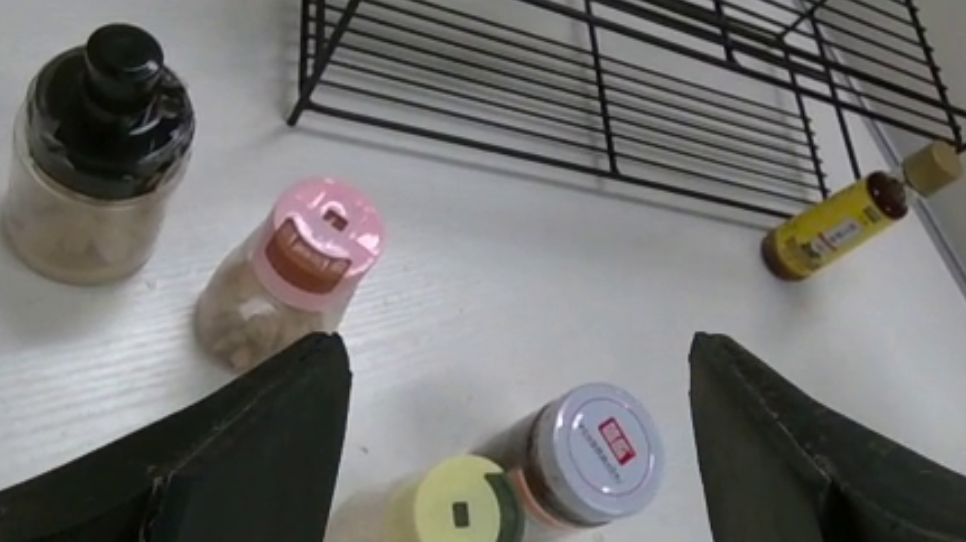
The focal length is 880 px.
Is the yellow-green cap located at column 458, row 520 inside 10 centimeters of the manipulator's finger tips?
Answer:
nope
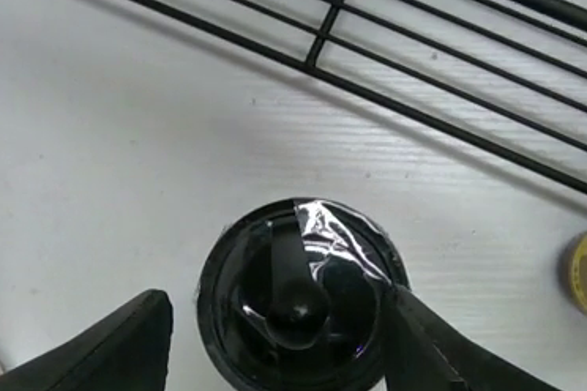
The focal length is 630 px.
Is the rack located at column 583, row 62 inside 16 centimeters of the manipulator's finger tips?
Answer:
nope
